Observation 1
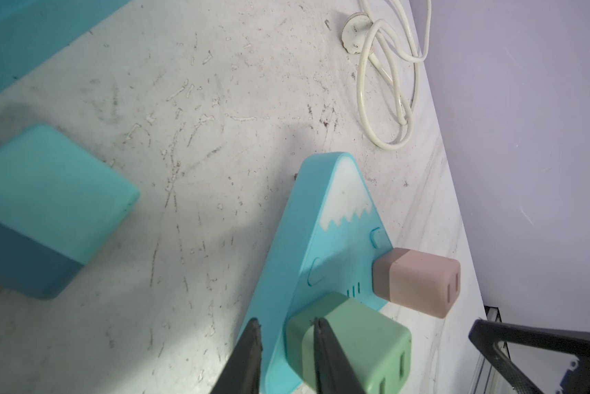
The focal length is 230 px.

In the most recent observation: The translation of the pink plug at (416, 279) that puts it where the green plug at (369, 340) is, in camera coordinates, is 4.6 centimetres left, 0.9 centimetres down and 4.8 centimetres back.
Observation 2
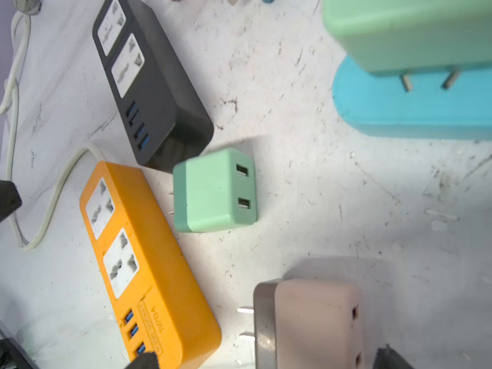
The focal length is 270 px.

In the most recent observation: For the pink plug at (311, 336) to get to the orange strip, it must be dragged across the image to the left.
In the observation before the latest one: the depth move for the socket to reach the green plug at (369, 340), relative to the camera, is closer
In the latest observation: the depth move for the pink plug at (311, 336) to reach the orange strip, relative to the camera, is farther
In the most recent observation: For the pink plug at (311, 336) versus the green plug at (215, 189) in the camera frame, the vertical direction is down.
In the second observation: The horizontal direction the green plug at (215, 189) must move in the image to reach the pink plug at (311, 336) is right.
